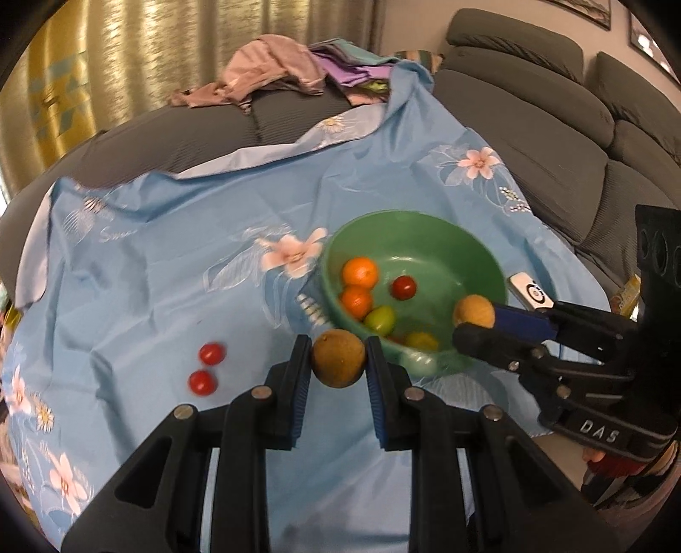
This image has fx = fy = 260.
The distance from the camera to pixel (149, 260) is 34.0 centimeters.
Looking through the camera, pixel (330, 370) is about 10.2 centimeters away.
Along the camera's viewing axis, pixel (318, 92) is 54.3 centimeters out.
